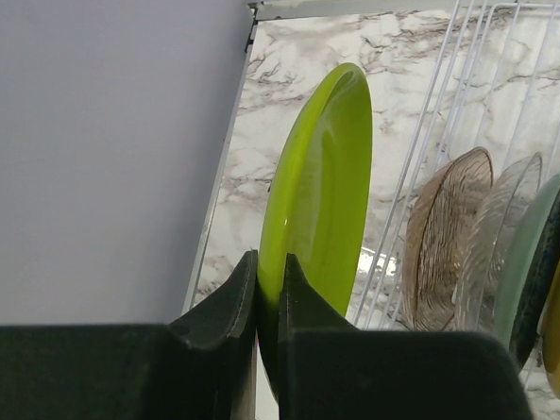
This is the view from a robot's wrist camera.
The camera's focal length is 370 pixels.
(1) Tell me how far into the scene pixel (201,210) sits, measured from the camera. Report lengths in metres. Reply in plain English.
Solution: Pixel (201,210) has a depth from the camera of 0.489 m.
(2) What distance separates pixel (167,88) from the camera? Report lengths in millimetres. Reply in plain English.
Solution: The estimated depth of pixel (167,88) from the camera is 413 mm.
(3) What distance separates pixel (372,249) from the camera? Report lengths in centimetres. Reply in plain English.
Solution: Relative to the camera, pixel (372,249) sits at a depth of 37.5 cm.
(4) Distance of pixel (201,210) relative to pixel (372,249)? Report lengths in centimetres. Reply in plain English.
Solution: The segment joining pixel (372,249) and pixel (201,210) has a length of 23.1 cm.
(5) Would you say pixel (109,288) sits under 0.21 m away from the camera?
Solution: no
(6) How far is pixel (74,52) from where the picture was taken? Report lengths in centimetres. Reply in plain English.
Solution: In this image, the depth of pixel (74,52) is roughly 31.6 cm.
